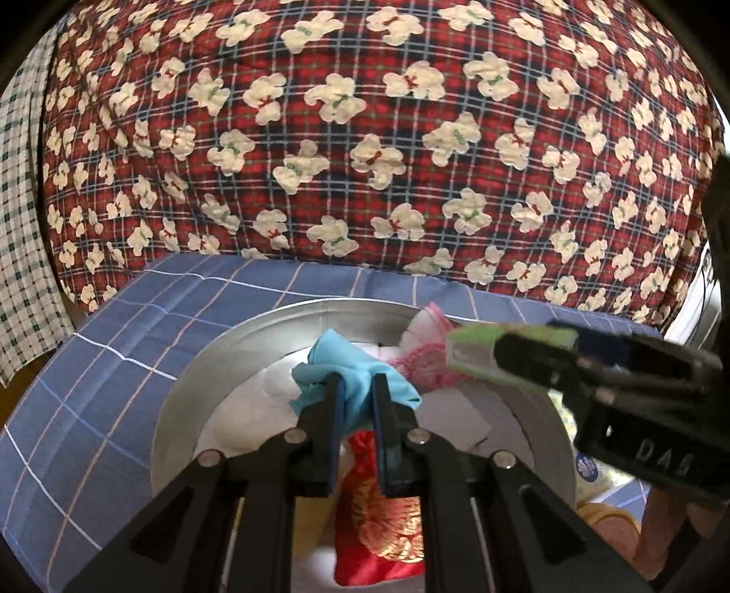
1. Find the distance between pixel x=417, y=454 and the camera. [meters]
0.068 m.
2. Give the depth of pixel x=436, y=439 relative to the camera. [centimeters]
7.3 cm.
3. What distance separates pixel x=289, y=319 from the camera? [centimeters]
23.4 cm.
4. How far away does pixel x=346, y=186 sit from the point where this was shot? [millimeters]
345 mm.
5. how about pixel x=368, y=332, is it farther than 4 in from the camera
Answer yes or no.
Yes.
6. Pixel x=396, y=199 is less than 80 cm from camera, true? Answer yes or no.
Yes.
